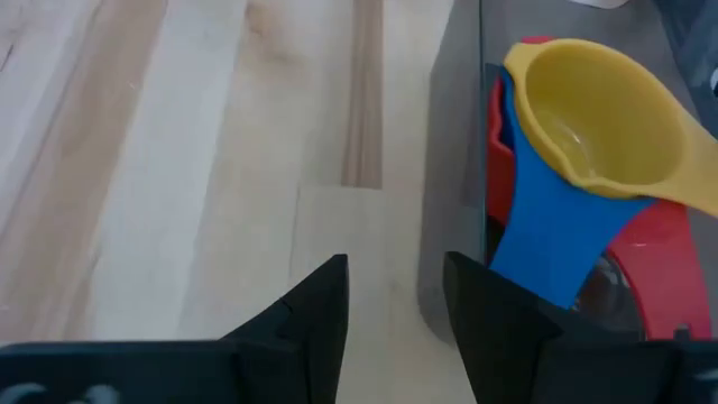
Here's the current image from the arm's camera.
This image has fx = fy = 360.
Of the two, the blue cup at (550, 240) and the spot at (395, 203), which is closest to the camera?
blue cup at (550, 240)
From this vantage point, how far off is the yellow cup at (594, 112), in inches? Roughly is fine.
7
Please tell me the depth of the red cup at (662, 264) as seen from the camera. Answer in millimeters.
136
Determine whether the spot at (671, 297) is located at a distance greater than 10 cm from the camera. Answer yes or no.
yes
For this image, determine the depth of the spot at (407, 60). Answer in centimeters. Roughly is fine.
23
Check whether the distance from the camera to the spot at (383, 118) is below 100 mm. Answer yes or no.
no
